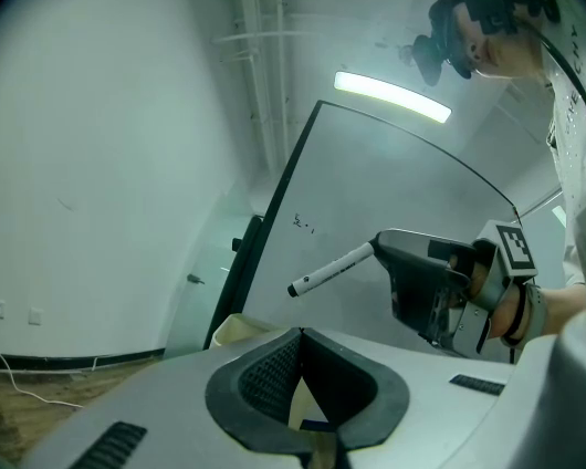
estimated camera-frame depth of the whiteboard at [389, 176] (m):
0.412
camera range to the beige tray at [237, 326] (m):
0.191
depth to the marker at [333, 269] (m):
0.179
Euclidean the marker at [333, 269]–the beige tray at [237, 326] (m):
0.143
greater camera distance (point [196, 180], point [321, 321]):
point [196, 180]
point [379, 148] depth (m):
0.462
